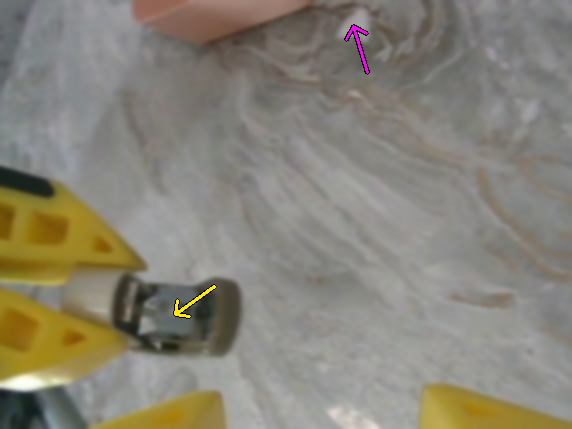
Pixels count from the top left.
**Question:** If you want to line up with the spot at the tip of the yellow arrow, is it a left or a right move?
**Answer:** Left.

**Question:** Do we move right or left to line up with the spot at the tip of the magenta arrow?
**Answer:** Right.

